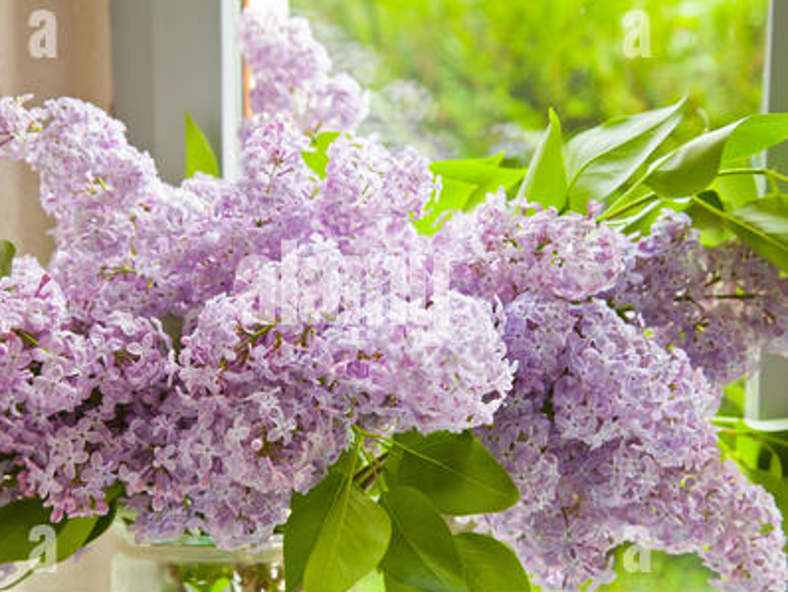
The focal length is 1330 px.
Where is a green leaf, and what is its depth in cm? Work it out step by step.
Pixel: (333, 535)
Opposite edges: (309, 591), (355, 460)
Span in pixels = sqrt((355 - 309)**2 + (591 - 460)**2) = 139 px
True span ~ 6.2 cm
Depth = focal length * true span / span in pixels = 1330 * 6.2 / 139 = 59.3 cm
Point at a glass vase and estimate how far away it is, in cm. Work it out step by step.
Pixel: (195, 567)
Opposite edges: (111, 565), (282, 571)
Span in pixels = sqrt((282 - 111)**2 + (571 - 565)**2) = 171 px
True span ~ 9.8 cm
Depth = focal length * true span / span in pixels = 1330 * 9.8 / 171 = 76.2 cm
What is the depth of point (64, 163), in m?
0.643
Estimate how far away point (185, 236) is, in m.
0.630
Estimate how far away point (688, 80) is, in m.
0.916
